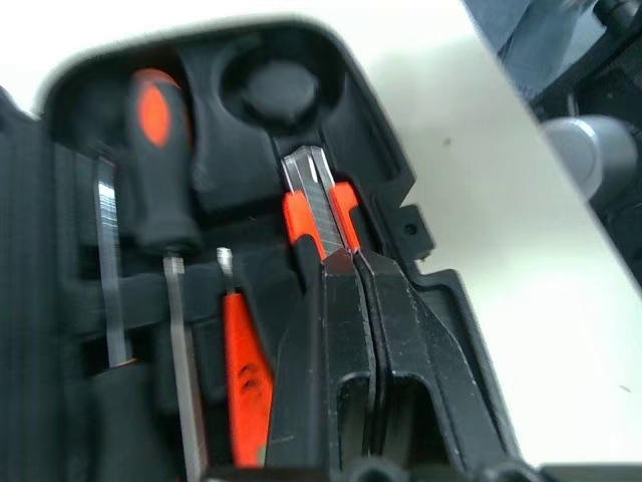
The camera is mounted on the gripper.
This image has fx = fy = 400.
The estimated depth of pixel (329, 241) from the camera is 150 mm.
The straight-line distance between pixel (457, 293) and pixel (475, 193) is 66 mm.
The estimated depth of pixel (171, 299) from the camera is 141 mm.
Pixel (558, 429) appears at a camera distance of 143 mm.
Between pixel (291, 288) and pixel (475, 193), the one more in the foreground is pixel (291, 288).
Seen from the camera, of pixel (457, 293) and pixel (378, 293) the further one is pixel (457, 293).
